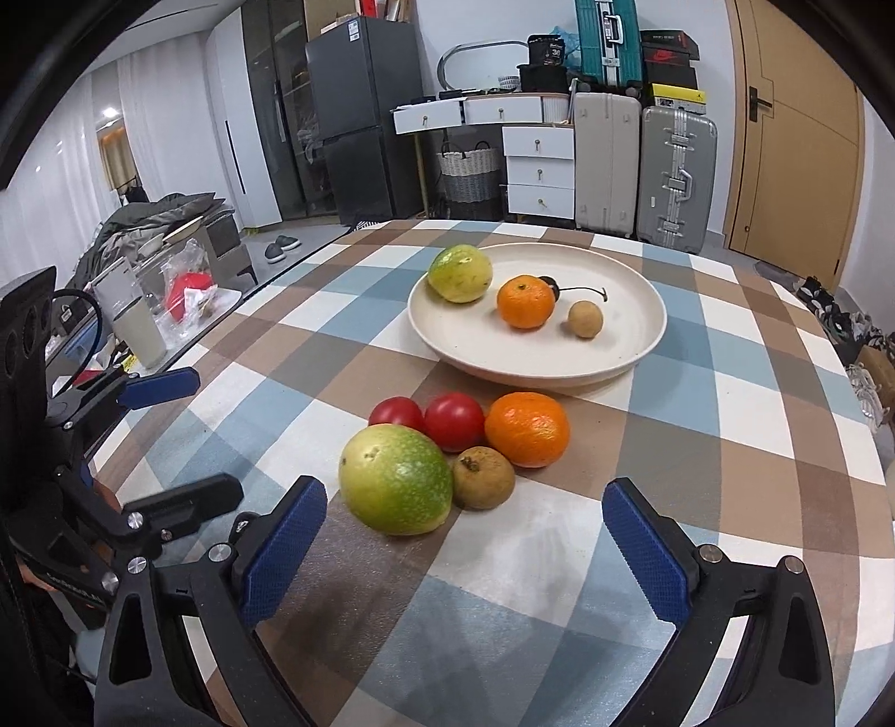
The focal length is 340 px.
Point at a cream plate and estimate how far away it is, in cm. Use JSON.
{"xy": [470, 336], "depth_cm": 25.6}
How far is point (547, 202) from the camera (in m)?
1.507
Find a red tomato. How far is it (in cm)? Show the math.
Position in the image: (455, 418)
Opposite edges: (454, 392), (454, 452)
Size in pixels = 452 - 392 = 60 px
Physical size: about 3.0 cm
Depth = focal length * physical size / size in pixels = 340 * 3.0 / 60 = 17.0 cm
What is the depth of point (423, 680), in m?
0.101
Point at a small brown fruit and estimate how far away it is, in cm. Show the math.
Position in the image: (483, 473)
Opposite edges: (483, 447), (483, 509)
Size in pixels = 509 - 447 = 62 px
Physical size: about 2.8 cm
Depth = focal length * physical size / size in pixels = 340 * 2.8 / 62 = 15.4 cm
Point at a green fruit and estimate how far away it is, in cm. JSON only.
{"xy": [396, 480], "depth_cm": 12.6}
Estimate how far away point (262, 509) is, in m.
0.165
